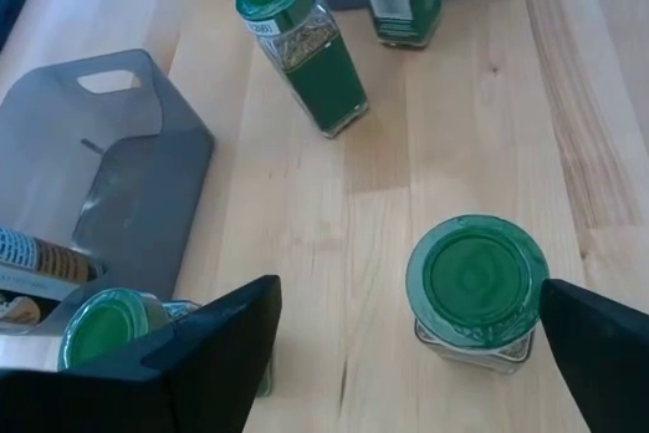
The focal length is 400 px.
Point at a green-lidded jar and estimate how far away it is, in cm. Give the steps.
Pixel: (292, 25)
Opposite edges: (279, 72), (338, 32)
Apparent size = √((338 − 279)² + (72 − 32)²) = 71 px
Real size ≈ 4.2 cm
Depth = focal length × real size ÷ apparent size = 400 × 4.2 ÷ 71 = 23.7 cm
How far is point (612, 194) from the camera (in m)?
0.229
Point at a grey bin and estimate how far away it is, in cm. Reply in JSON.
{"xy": [85, 173], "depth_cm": 35.3}
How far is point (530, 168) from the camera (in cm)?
24.8
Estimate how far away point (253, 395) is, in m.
0.092
